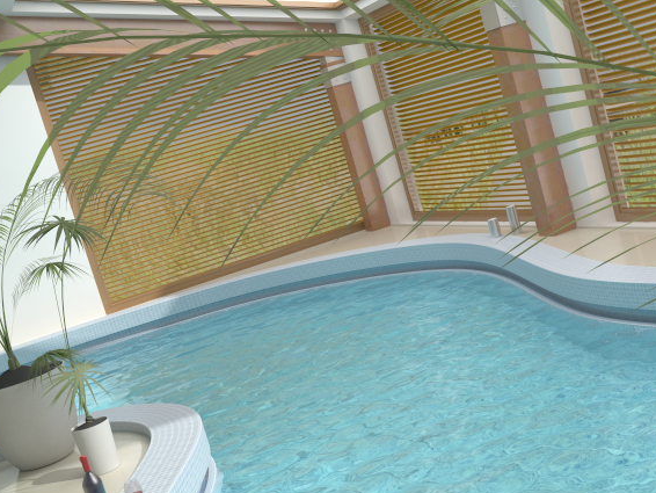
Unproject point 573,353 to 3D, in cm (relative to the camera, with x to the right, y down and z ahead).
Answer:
(175, 76, 724)

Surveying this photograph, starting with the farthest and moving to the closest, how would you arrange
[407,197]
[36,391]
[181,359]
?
[407,197]
[181,359]
[36,391]

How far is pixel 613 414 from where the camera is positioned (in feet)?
19.1

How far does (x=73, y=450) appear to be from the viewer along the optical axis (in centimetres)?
757

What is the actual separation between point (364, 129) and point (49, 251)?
15.7 ft

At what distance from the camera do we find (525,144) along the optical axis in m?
10.5

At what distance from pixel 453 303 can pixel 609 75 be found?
2754mm

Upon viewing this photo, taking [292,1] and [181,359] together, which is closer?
[181,359]

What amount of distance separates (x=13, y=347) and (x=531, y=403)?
874cm

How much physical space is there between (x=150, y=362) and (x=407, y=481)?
626 cm

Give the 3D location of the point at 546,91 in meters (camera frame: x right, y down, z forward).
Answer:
(0.14, -0.10, 0.66)

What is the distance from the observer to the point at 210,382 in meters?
9.67

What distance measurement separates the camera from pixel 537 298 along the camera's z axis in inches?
361

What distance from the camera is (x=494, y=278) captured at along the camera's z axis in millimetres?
10589

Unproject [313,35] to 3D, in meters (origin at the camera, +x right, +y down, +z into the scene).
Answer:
(-0.01, -0.10, 0.48)

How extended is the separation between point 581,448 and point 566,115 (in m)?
5.37

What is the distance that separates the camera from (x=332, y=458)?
6518mm

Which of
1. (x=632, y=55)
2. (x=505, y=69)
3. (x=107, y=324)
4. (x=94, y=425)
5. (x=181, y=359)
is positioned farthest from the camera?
(x=107, y=324)

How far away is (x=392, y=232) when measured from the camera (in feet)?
47.5

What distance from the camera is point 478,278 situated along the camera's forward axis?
10831 mm

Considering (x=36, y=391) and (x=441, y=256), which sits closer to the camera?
(x=36, y=391)

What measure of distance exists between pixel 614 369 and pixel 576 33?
21.1 ft

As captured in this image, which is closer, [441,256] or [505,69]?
[505,69]
